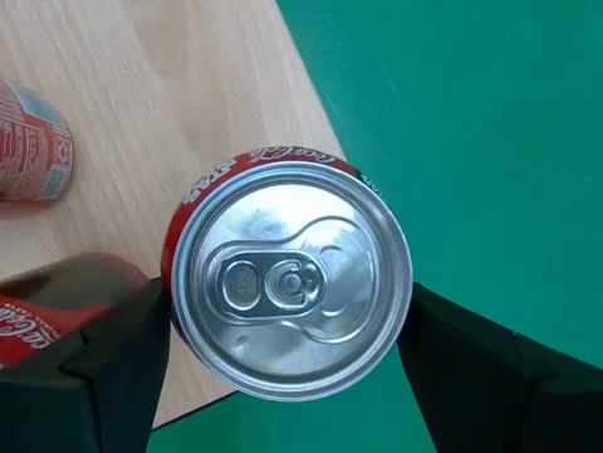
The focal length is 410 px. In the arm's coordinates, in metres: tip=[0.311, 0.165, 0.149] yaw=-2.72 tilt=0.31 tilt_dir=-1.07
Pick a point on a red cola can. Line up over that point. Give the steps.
Red cola can: at (288, 290)
Where the gripper would land: (282, 298)
Gap right in the picture ~ 0.000 m
Gap up in the picture ~ 0.005 m
Picture right, in the arm's axes = (cos(yaw), sin(yaw)) = (cos(-2.72), sin(-2.72)) = (-0.912, -0.409)
Picture up, in the arm's axes = (-sin(yaw), cos(yaw)) = (0.409, -0.912)
Move = gap right * picture right + gap up * picture up = 0.000 * (-0.912, -0.409) + 0.005 * (0.409, -0.912) = (0.002, -0.005) m
Target = tip + move = (0.311, 0.165) + (0.002, -0.005) = (0.313, 0.160) m
Distance to move = sqrt(0.002**2 + (-0.005)**2) = 0.005 m
Already lined up (within 0.02 m)? 0.005 < 0.02, so yes
